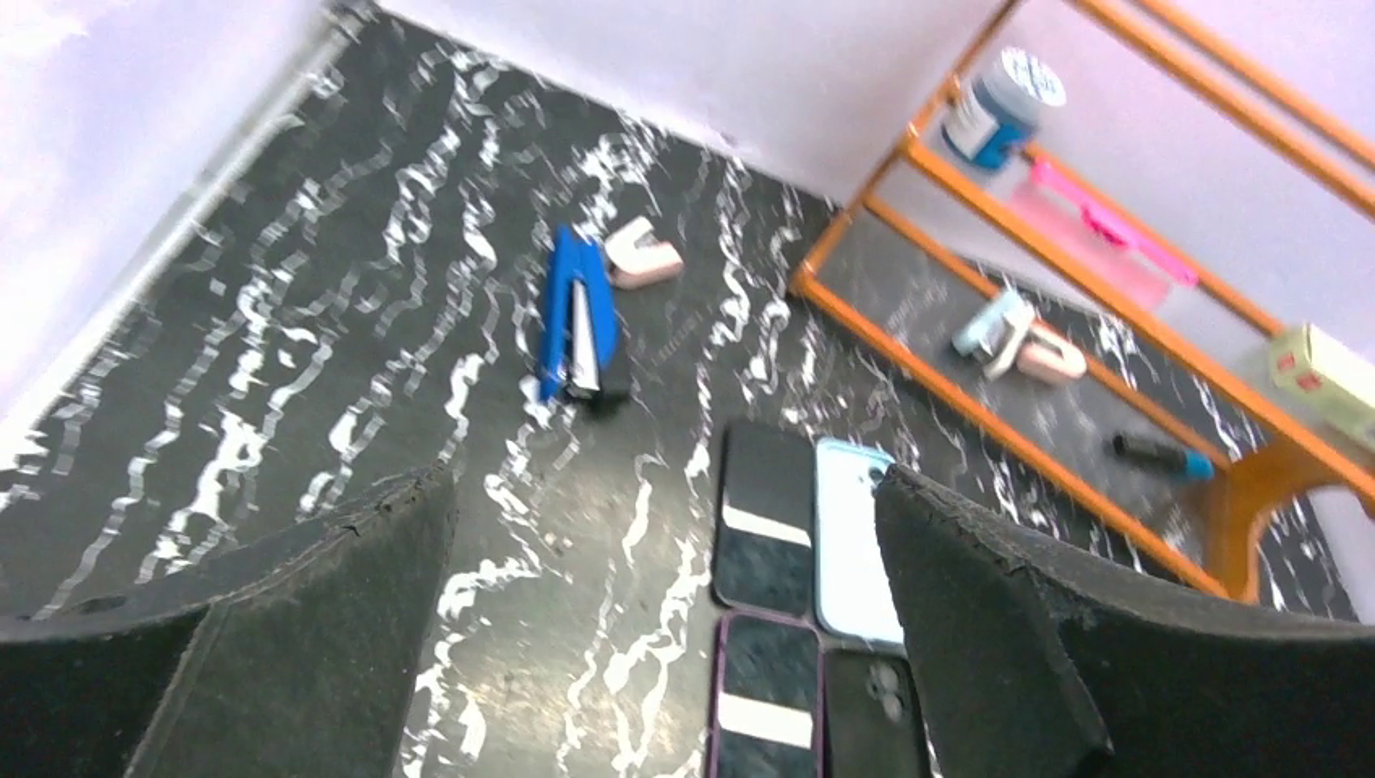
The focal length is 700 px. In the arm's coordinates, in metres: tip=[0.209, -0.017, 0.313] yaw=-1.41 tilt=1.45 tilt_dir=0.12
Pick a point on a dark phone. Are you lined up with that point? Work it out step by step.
Dark phone: pixel (876, 733)
Where the gripper would land if it went straight down: (478, 699)
Error right in the image ≈ 0.259 m
Error up in the image ≈ -0.007 m
Image right, in the arm's axes = (cos(yaw), sin(yaw)) = (cos(-1.41), sin(-1.41)) = (0.160, -0.987)
Image up, in the arm's axes = (-sin(yaw), cos(yaw)) = (0.987, 0.160)
Move = error right * image right + error up * image up = 0.259 * (0.160, -0.987) + (-0.007) * (0.987, 0.160) = (0.035, -0.257) m
New position = tip + move = (0.209, -0.017) + (0.035, -0.257) = (0.244, -0.274) m
Distance to move = sqrt(0.035^2 + (-0.257)^2) = 0.259 m
Lined up (within 0.02 m)? 0.259 >= 0.02, so no
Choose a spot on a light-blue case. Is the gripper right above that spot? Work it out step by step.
Light-blue case: pixel (856, 615)
Where the gripper would land if it went straight down: (478, 699)
Error right in the image ≈ 0.253 m
Error up in the image ≈ 0.069 m
Image right, in the arm's axes = (cos(yaw), sin(yaw)) = (cos(-1.41), sin(-1.41)) = (0.160, -0.987)
Image up, in the arm's axes = (-sin(yaw), cos(yaw)) = (0.987, 0.160)
Move = error right * image right + error up * image up = 0.253 * (0.160, -0.987) + 0.069 * (0.987, 0.160) = (0.109, -0.239) m
New position = tip + move = (0.209, -0.017) + (0.109, -0.239) = (0.318, -0.256) m
Distance to move = sqrt(0.109^2 + (-0.239)^2) = 0.263 m
Lined up (within 0.02 m)? 0.263 >= 0.02, so no
